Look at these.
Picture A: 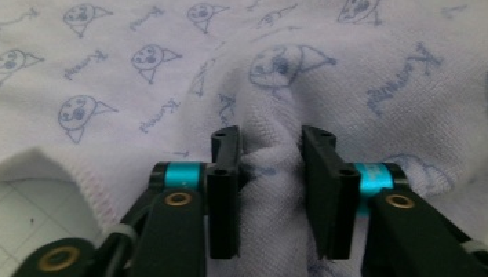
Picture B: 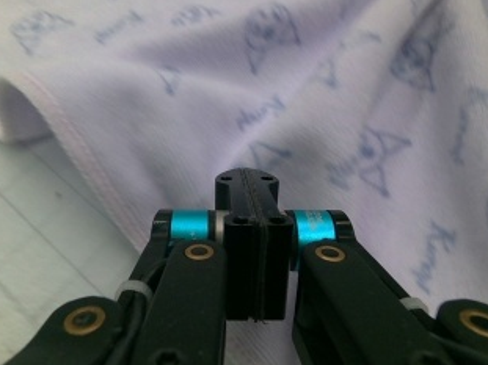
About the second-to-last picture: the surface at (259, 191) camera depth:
9.5 cm.
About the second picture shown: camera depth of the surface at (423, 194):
12.5 cm.
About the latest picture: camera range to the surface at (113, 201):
9.9 cm.
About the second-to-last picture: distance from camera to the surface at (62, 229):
13.1 cm.
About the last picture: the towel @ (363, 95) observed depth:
14.5 cm.
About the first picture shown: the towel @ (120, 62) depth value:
18.0 cm.
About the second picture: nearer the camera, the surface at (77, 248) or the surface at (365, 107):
The surface at (77, 248).
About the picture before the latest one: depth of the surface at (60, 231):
13.0 cm.
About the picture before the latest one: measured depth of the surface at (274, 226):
9.4 cm.
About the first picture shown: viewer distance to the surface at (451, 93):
10.7 cm.
